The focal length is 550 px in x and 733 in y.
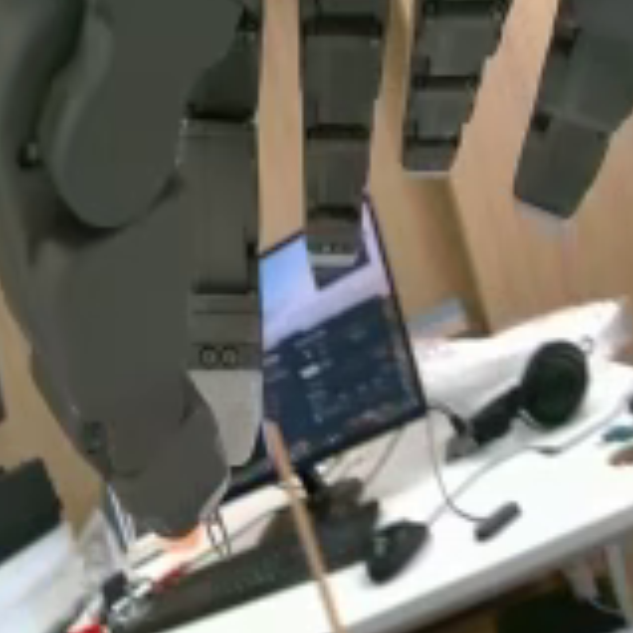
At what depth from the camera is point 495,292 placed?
2.443 meters

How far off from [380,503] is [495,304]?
1713 millimetres

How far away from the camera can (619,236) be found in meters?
2.394

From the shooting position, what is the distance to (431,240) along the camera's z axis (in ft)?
8.953

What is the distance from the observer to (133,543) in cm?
139.9

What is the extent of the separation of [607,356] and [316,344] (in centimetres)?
54.6

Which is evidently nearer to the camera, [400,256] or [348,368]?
[348,368]

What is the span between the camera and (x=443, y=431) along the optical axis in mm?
1135

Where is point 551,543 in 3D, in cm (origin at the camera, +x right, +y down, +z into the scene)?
(26.6, 19.4, 60.7)

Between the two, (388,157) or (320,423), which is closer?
(320,423)

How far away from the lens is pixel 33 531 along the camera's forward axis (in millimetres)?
1246

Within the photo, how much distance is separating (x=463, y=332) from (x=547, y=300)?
1.351 ft

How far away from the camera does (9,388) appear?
2928mm

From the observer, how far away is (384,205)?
2.750m

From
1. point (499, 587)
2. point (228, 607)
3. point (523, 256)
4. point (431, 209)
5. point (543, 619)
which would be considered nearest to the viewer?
point (499, 587)

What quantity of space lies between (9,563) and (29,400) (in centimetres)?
196.7

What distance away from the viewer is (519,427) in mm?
952

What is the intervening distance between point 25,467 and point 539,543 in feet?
3.840

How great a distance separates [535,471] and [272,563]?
1.373 ft

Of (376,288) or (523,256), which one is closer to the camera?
(376,288)

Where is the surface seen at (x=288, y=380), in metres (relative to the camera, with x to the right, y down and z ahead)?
(-0.053, 0.092, 1.033)

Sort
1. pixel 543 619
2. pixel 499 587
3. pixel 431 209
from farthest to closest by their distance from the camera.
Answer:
pixel 431 209 → pixel 543 619 → pixel 499 587

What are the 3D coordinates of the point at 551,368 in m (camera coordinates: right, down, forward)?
(0.387, 0.065, 0.898)
